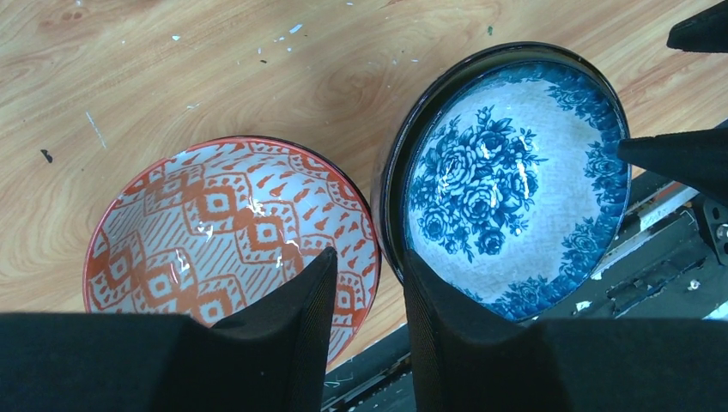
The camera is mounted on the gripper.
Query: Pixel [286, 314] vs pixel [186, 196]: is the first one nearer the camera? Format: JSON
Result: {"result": true}
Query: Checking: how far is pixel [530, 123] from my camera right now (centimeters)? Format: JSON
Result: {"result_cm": 19.1}
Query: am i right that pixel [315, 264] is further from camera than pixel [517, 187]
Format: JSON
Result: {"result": false}
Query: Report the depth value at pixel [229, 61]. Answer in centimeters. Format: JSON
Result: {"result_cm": 22.4}
